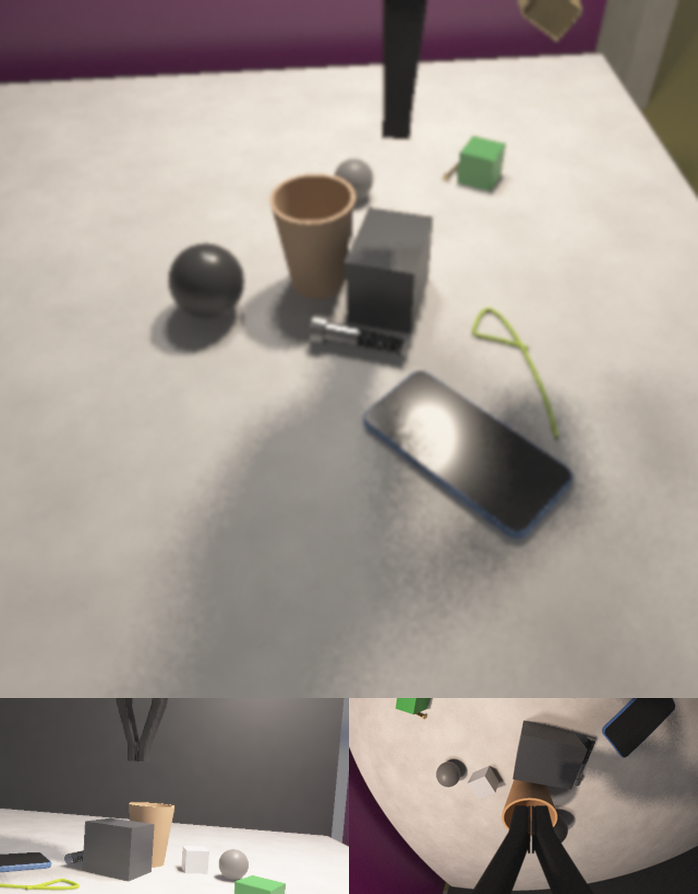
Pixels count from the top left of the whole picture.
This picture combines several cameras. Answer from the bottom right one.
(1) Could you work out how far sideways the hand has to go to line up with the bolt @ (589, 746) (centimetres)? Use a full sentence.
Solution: Compared with the fingertips, the bolt @ (589, 746) sits off to the side by 8.9 cm right.
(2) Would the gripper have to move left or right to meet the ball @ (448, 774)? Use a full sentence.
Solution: To bring the tool in line with the ball @ (448, 774), nudge it left.
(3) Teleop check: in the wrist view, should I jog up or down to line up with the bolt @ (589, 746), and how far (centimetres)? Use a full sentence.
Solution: In the wrist camera image, the vertical offset of the bolt @ (589, 746) from the gripper's pointing line is 0.6 cm up.
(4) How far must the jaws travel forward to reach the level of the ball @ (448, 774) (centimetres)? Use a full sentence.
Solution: Only counting the approach direction, the ball @ (448, 774) is forward of the fingertip plane by 12.0 cm.
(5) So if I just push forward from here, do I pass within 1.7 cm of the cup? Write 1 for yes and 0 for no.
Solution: 0
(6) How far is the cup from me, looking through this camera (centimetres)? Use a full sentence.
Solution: The cup lies at roughly 20.3 cm from the camera.
